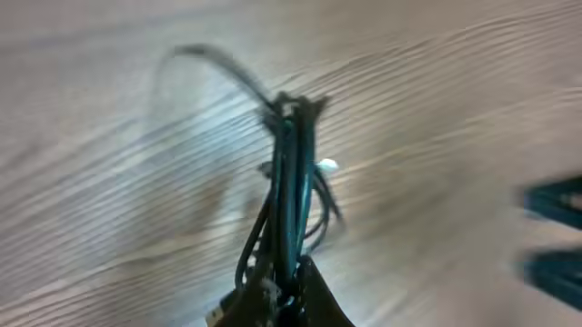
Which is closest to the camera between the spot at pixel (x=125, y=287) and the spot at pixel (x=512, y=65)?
the spot at pixel (x=125, y=287)
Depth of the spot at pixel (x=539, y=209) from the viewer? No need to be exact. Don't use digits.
one hundred ninety millimetres
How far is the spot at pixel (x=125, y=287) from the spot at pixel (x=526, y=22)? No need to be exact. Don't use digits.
six hundred thirty-two millimetres
